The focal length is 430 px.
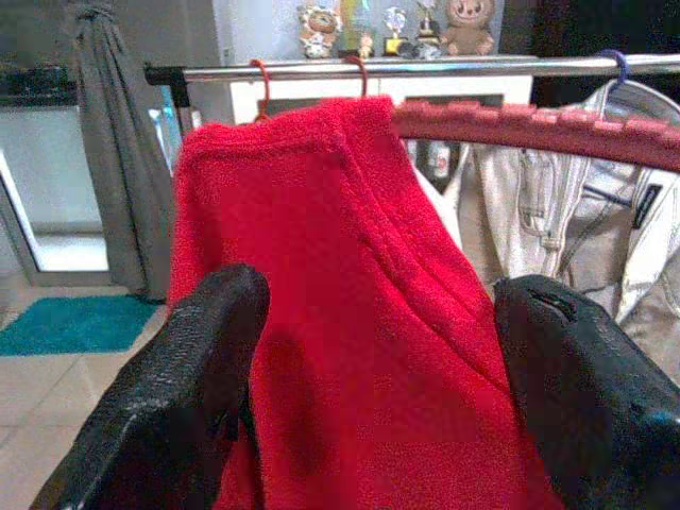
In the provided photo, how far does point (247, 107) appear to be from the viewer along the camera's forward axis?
109.2 cm

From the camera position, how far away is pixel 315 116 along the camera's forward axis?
10.1 cm

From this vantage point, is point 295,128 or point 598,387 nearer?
point 598,387

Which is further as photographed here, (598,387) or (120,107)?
(120,107)

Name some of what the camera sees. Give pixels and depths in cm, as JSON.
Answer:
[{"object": "red fabric", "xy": [360, 319], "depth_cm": 10.8}]

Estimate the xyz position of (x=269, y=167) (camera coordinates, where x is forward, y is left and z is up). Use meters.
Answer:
(0.109, 0.019, 0.022)

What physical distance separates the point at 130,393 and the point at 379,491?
88 mm

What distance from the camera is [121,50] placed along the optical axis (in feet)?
4.12

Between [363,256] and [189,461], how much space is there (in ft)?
0.18

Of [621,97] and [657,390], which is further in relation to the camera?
[621,97]

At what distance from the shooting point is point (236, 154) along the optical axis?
11.4 cm

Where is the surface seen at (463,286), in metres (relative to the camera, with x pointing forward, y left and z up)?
(0.101, -0.028, -0.007)

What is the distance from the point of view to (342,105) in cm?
9.9

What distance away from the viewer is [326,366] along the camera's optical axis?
0.394 feet

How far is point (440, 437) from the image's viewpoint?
106mm

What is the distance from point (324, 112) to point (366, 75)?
0.55m

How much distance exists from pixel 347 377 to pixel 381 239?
0.135 feet

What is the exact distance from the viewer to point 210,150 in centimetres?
11.7
